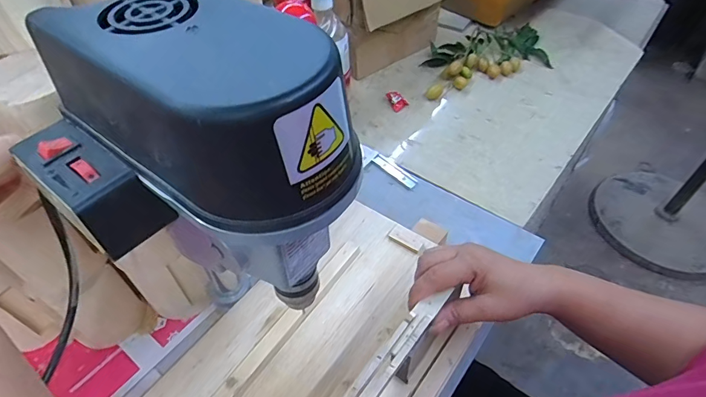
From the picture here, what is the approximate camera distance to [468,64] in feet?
2.524

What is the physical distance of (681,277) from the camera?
130.1 centimetres

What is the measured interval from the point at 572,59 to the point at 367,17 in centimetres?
41.3

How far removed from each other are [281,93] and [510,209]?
0.486 m

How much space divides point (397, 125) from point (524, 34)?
36.5cm

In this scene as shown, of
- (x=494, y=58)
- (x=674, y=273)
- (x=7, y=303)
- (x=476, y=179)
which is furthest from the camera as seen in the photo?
(x=674, y=273)

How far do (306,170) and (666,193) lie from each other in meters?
1.722

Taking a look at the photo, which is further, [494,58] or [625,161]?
[625,161]

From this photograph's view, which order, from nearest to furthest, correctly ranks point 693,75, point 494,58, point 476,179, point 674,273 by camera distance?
point 476,179 → point 494,58 → point 674,273 → point 693,75

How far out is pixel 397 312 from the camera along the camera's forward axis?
1.410 ft

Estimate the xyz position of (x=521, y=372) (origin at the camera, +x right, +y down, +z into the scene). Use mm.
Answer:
(440, 456, 1115)

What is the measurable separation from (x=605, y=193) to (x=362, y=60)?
112.8 centimetres

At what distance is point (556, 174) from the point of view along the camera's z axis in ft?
2.015

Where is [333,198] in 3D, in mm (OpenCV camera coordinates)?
(-9, 0, 194)

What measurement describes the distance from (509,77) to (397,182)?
336 millimetres

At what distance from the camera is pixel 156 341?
46.0 centimetres

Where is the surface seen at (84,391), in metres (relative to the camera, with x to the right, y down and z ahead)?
(-0.266, 0.191, 0.416)

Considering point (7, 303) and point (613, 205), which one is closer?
point (7, 303)

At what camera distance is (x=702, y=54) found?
6.625 feet

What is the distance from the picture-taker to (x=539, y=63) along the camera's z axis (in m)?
0.795

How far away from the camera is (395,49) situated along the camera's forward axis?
79.5cm

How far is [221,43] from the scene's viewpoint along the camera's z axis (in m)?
0.185

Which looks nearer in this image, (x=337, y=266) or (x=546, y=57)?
(x=337, y=266)
